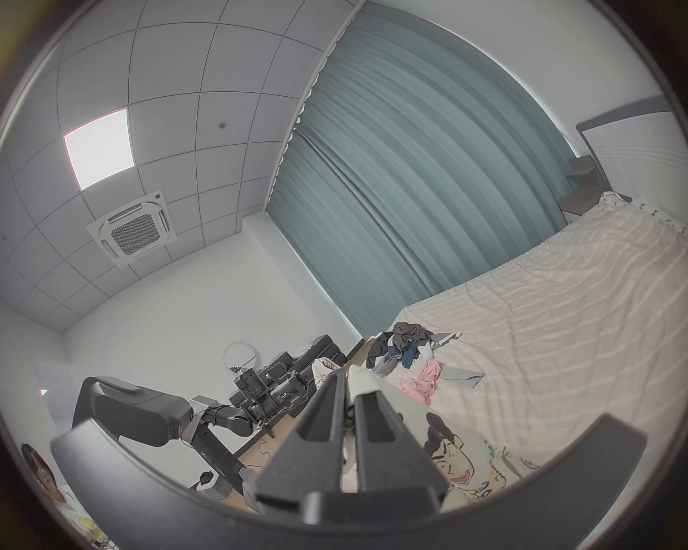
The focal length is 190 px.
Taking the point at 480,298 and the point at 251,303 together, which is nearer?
the point at 480,298

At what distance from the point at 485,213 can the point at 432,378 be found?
1.279m

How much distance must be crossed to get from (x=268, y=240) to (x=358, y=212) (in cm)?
172.9

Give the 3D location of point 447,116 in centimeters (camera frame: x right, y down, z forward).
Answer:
(78.6, -119.3, 101.5)

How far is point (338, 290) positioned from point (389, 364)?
191.2cm

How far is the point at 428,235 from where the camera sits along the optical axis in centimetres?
159.2

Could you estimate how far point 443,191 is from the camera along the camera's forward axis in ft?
4.377

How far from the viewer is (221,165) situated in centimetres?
173.0

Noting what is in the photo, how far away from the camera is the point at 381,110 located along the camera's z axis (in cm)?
128.0

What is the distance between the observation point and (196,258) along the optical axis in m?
2.557

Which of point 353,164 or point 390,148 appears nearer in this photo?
point 390,148

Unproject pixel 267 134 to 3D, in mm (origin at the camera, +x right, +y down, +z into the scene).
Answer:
(-913, -1684, 1811)

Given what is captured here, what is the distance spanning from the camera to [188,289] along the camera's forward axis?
2.328 m

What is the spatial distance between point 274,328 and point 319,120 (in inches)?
113.21

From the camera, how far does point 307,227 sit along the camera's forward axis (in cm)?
262.9

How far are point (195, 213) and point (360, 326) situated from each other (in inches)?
116.94

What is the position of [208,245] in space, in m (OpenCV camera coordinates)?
(-2.322, -0.496, 2.743)

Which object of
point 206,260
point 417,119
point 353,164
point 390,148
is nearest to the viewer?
point 417,119

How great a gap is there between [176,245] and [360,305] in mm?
2912

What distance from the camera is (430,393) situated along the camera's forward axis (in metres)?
0.644

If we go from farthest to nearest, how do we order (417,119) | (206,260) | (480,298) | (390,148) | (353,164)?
(206,260)
(353,164)
(390,148)
(417,119)
(480,298)

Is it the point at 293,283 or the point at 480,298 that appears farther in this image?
the point at 293,283

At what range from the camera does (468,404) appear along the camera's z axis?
0.473m
